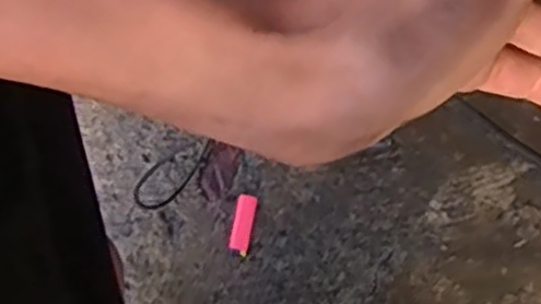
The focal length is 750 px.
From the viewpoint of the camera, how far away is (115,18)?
0.617 ft

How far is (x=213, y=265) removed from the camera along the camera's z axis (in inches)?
35.37

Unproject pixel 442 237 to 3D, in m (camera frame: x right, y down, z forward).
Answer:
(0.207, 0.103, 0.889)

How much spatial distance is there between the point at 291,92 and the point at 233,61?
0.016m

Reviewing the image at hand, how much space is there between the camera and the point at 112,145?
0.942 m

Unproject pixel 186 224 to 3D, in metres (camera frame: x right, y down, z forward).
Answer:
(-0.102, 0.088, 0.915)

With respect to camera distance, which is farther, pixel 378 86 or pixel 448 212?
pixel 448 212

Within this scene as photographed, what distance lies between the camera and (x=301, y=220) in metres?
0.903

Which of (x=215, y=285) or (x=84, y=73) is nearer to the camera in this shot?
(x=84, y=73)

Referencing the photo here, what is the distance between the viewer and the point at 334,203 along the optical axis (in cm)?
90.1

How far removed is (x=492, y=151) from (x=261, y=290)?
1.090 feet

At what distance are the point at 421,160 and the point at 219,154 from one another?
0.822 ft

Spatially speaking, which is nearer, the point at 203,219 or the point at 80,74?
the point at 80,74

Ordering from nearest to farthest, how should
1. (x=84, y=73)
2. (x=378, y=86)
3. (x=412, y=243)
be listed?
(x=378, y=86) < (x=84, y=73) < (x=412, y=243)

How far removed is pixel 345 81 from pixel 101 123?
802mm

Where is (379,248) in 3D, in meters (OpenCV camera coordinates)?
(0.131, 0.116, 0.888)

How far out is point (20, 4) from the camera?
0.623 ft

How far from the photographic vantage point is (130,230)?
3.006 ft

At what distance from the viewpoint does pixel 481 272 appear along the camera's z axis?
0.874 m

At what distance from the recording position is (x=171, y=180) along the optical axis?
36.22 inches

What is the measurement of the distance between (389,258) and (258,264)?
0.157m

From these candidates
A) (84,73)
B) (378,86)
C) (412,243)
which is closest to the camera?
(378,86)

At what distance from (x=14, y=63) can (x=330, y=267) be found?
71.9 cm
